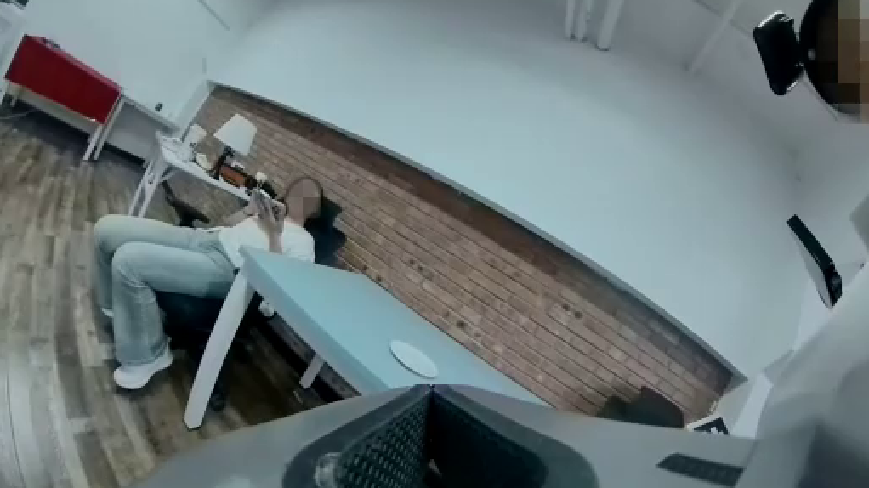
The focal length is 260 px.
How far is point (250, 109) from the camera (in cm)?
201.1
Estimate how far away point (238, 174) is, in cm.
138.6
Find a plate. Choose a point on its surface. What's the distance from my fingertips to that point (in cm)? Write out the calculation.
Where the fingertips would meet: at (440, 379), depth ≈ 11.0 cm
Plate: at (414, 357), depth ≈ 68.6 cm
Forward = object depth − fingertip depth = 68.6 − 11.0 = 57.6 cm
Right of the fingertips ≈ -3.3 cm
Down from the fingertips ≈ 21.6 cm
Distance = √(forward² + right² + down²) = √(57.6² + (-3.3)² + 21.6²) = 61.6 cm
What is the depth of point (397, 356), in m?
0.633
